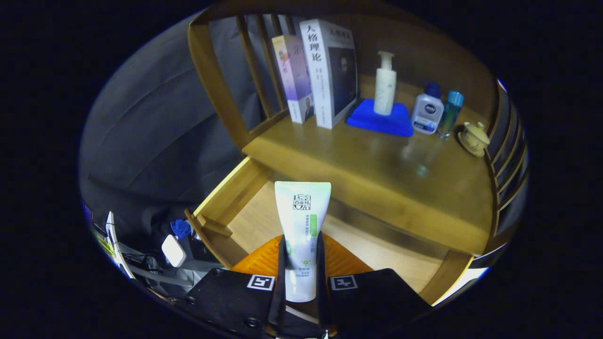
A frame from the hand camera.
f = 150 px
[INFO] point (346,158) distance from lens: 238 millimeters
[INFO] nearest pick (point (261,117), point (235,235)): Point (235,235)
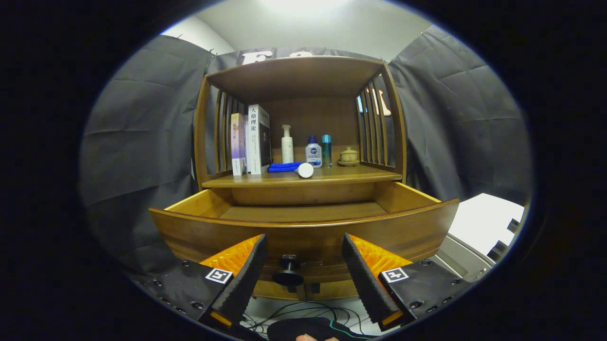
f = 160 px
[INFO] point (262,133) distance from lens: 516 millimeters
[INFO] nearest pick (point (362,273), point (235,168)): Point (362,273)
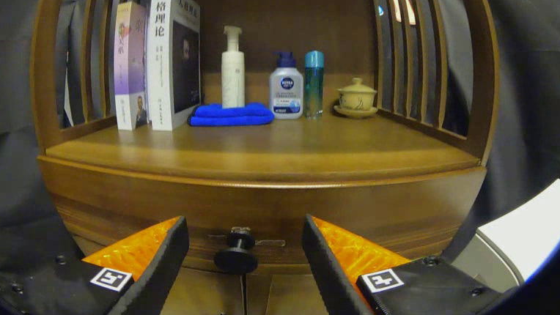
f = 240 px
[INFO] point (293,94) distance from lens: 412 millimeters
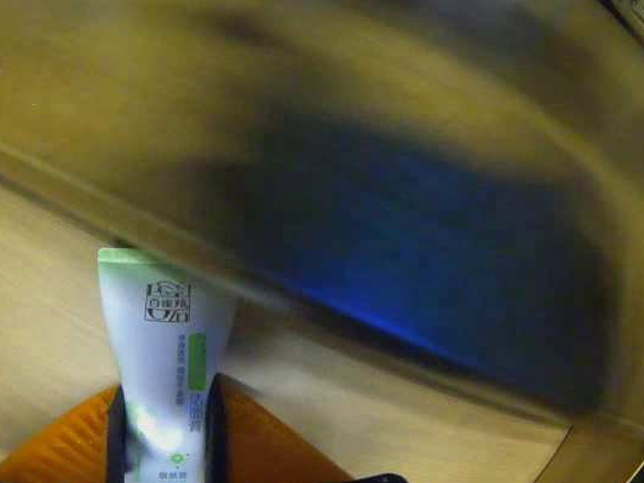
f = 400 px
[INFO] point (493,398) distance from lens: 165 millimeters
